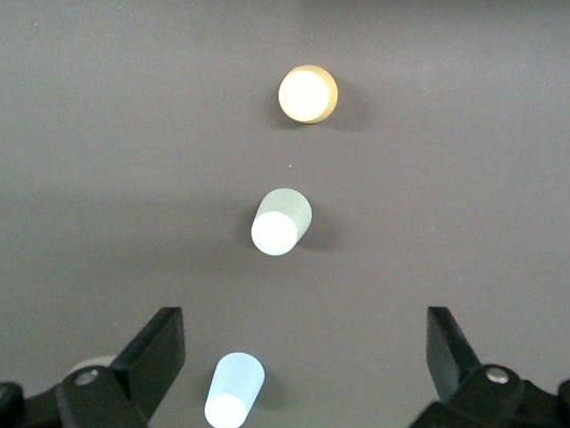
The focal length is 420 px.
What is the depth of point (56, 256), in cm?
61.4
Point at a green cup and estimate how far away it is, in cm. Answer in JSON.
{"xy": [279, 221], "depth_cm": 48.9}
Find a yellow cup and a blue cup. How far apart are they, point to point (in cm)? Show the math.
Yellow cup: pixel (309, 93), depth ≈ 46.8 cm
Blue cup: pixel (233, 390), depth ≈ 56.3 cm
Gap across the image ≈ 40.1 cm
Depth gap = 56.3 - 46.8 = 9.5 cm
Straight-line distance = sqrt(gap across the image^2 + depth gap^2) = sqrt(40.1^2 + 9.5^2) = 41.2 cm
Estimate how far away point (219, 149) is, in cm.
57.4
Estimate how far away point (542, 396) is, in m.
0.10
